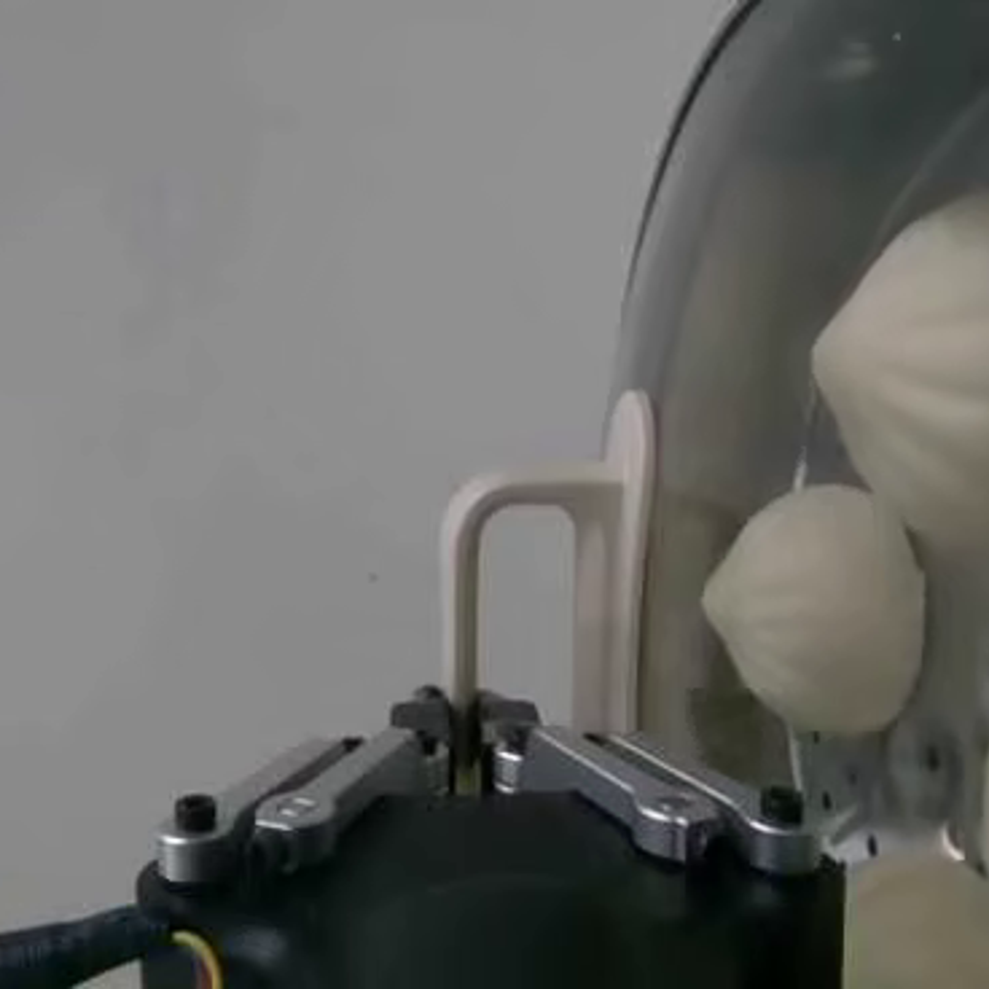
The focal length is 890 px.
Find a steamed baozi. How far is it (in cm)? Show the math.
Position in the image: (815, 592)
Edge pixels: (769, 507), (887, 721)
Span in the image = √((887 − 769)² + (721 − 507)²) = 244 px
Physical span ≈ 6.9 cm
Distance from the camera = focal length × physical span / span in the image = 890 × 6.9 / 244 = 25.2 cm
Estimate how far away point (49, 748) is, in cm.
57.6
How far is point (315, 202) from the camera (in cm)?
50.9
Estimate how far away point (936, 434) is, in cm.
17.7
